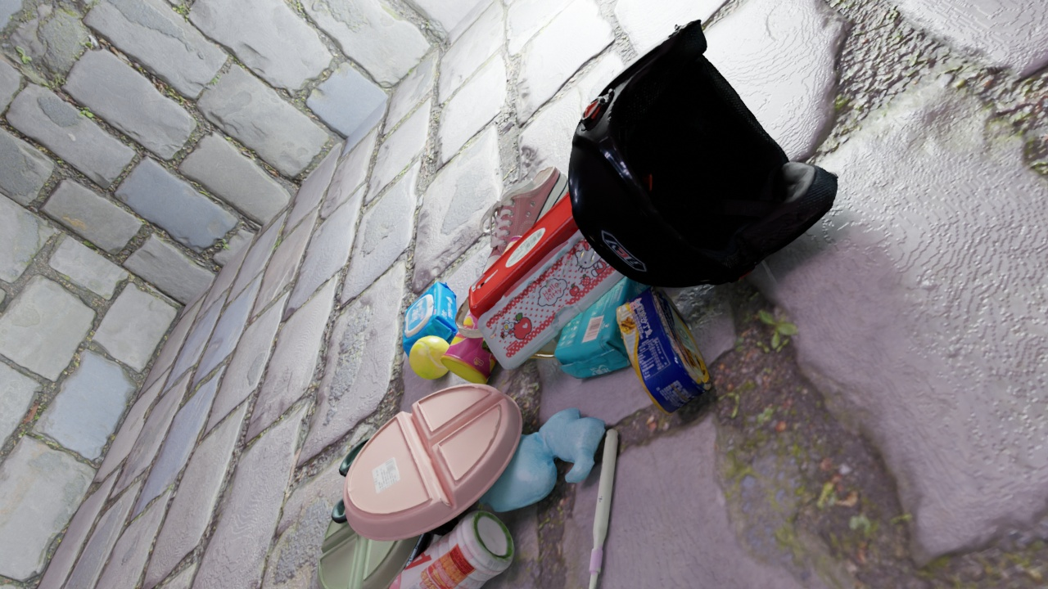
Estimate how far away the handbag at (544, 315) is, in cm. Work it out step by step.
Opposite edges: (492, 353), (602, 258)
Physical span ≈ 19.1 cm
Span in pixels = sqrt((602 - 492)^2 + (353 - 258)^2) = 145 px
Focal length ≈ 750 px
Distance from the camera = focal length * physical span / span in pixels = 750 * 19.1 / 145 = 98.8 cm
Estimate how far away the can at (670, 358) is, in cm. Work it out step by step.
Opposite edges: (633, 298), (690, 401)
Physical span ≈ 11.8 cm
Span in pixels = sqrt((690 - 633)^2 + (401 - 298)^2) = 118 px
Distance from the camera = focal length * physical span / span in pixels = 750 * 11.8 / 118 = 75.0 cm
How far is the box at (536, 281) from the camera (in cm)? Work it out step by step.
Opposite edges: (481, 336), (587, 242)
Physical span ≈ 17.0 cm
Span in pixels = sqrt((587 - 481)^2 + (336 - 242)^2) = 142 px
Distance from the camera = focal length * physical span / span in pixels = 750 * 17.0 / 142 = 89.8 cm
